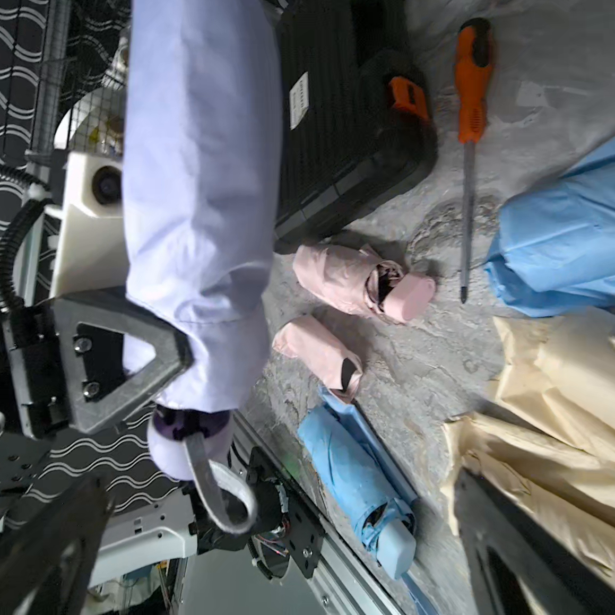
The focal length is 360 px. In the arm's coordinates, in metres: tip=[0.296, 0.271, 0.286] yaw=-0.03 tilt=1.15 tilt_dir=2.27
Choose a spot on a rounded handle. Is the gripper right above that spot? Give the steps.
Rounded handle: at (182, 446)
Where the gripper would land: (614, 443)
Offset right in the picture ≈ -0.082 m
Offset up in the picture ≈ 0.004 m
Picture right, in the arm's axes = (cos(yaw), sin(yaw)) = (cos(-0.03), sin(-0.03)) = (1.000, -0.030)
Picture up, in the arm's axes = (-sin(yaw), cos(yaw)) = (0.030, 1.000)
Move = offset right × picture right + offset up × picture up = -0.082 × (1.000, -0.030) + 0.004 × (0.030, 1.000) = (-0.082, 0.006) m
Target = tip + move = (0.296, 0.271) + (-0.082, 0.006) = (0.214, 0.277) m
Length of the move = √((-0.082)² + 0.006²) = 0.082 m
Lined up (within 0.02 m)? 0.082 ≥ 0.02, so no
